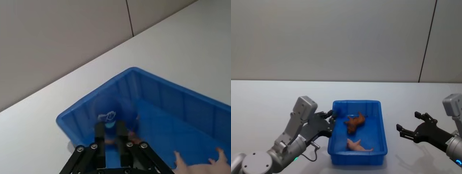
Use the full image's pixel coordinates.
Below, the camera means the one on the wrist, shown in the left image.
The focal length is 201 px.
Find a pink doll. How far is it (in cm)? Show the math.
Location: (201, 171)
Edge pixels: (176, 165), (230, 165)
Span in the image = 230 - 176 = 54 px
Actual span ≈ 6.0 cm
Depth = focal length × actual span / span in the image = 201 × 6.0 / 54 = 22.3 cm
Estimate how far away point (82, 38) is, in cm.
56.9
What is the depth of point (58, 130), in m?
0.382
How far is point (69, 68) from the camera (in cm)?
57.0
